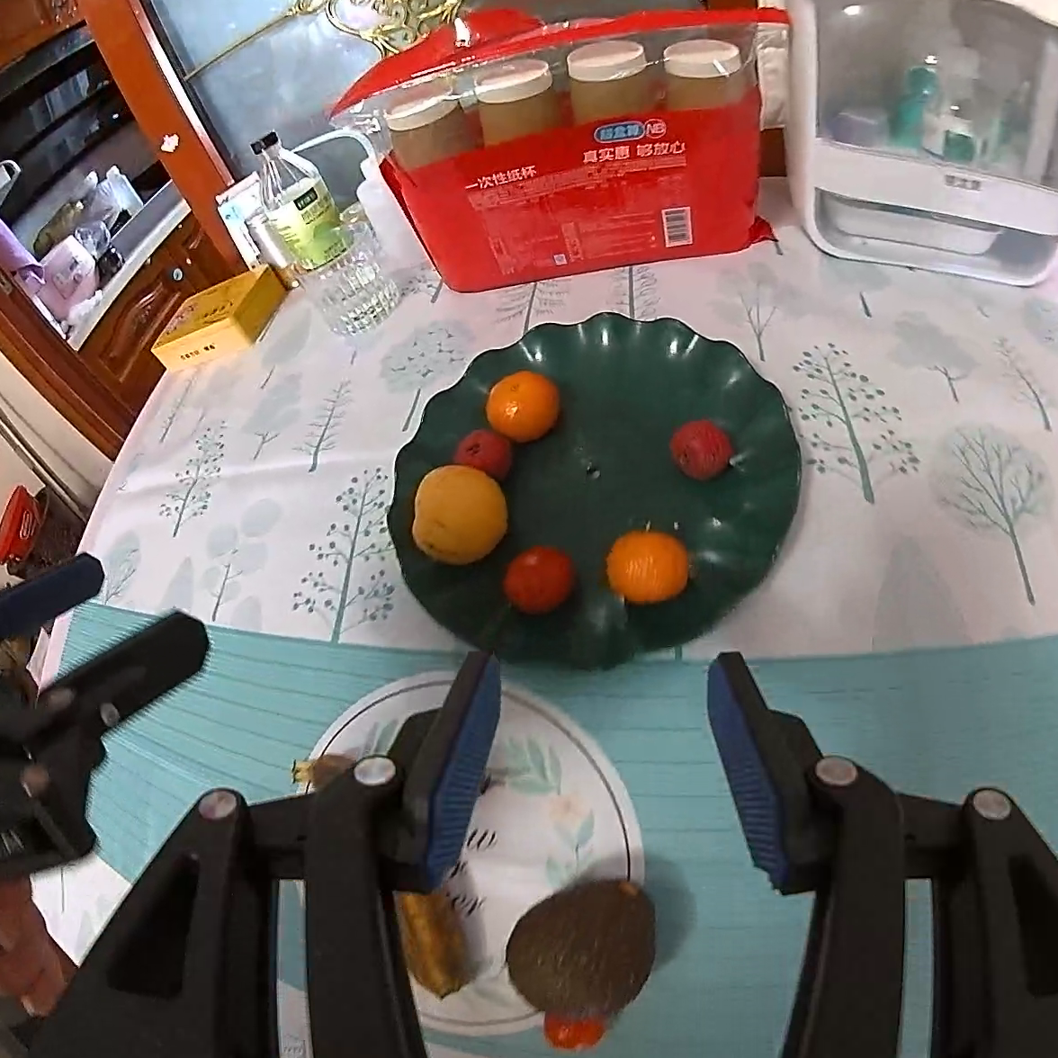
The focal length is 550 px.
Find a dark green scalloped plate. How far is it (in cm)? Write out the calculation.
Position in the image: (746, 407)
Endpoints: (395, 555), (793, 424)
Size in the image = sqrt((793 - 395)**2 + (555 - 424)**2) = 419 px
Real size ~ 23.9 cm
Distance from the camera = focal length * real size / size in the image = 550 * 23.9 / 419 = 31.4 cm
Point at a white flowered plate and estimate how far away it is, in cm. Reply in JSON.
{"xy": [593, 767], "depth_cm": 24.9}
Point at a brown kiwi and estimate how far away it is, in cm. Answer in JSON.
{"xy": [584, 943], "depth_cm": 16.4}
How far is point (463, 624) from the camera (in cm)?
27.5
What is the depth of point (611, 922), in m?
0.17
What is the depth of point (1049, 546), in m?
0.25
